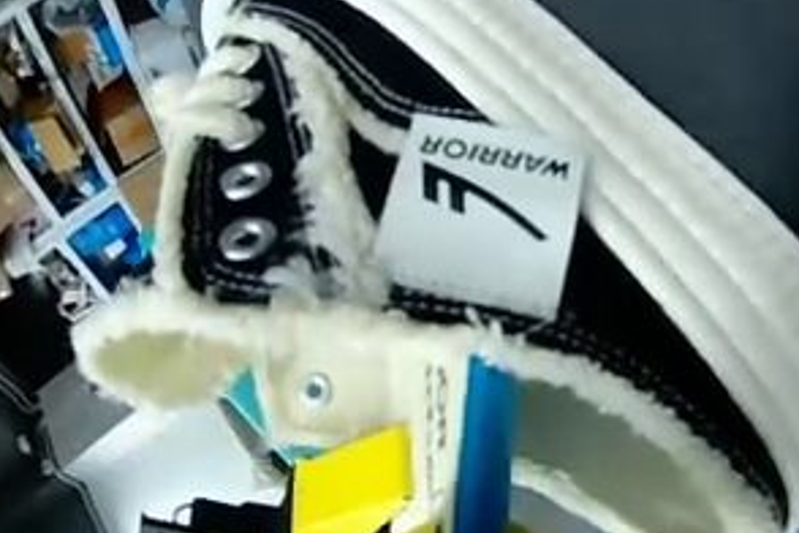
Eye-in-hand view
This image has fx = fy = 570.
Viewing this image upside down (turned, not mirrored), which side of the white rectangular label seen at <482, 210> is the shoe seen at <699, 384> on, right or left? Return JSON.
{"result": "left"}
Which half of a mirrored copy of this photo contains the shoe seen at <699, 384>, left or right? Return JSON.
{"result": "left"}
